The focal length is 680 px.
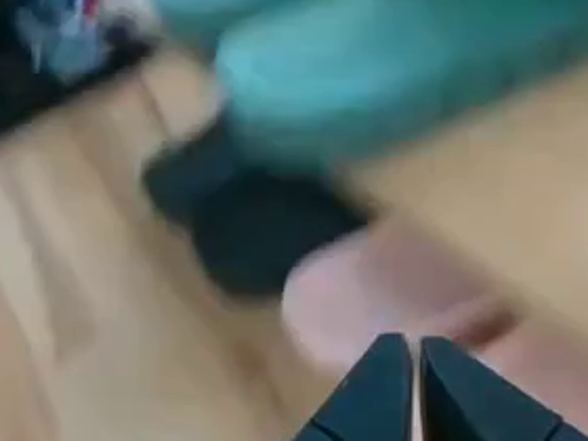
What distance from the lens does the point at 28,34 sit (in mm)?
624

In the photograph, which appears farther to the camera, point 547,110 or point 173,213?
point 173,213

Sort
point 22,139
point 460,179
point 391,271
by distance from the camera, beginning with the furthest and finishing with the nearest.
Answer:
point 22,139, point 391,271, point 460,179

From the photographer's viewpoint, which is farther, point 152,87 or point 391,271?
point 152,87

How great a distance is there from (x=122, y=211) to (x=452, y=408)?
0.47 metres

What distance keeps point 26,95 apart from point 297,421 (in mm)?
427

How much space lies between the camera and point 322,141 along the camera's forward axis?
0.24 metres

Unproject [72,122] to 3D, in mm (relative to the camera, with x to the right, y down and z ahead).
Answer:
(-193, -85, 627)

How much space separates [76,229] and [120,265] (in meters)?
0.06

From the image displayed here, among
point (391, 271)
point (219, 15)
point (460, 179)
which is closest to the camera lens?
point (460, 179)

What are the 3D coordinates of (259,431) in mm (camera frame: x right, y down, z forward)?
(-17, 110, 357)

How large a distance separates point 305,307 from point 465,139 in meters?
0.16

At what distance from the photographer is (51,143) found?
611 millimetres

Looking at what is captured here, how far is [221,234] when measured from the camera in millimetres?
427

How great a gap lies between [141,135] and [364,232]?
0.25 meters

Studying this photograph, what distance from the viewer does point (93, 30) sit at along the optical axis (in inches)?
26.64

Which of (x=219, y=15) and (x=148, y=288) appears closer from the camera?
(x=219, y=15)

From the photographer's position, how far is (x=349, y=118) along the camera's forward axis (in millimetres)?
241

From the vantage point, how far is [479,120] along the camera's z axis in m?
0.25

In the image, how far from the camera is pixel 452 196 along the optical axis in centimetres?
22.9

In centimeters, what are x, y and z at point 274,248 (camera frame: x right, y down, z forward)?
(-1.1, 1.7, 40.7)

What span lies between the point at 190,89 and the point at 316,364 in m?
0.33

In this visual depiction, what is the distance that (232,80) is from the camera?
26.3 cm
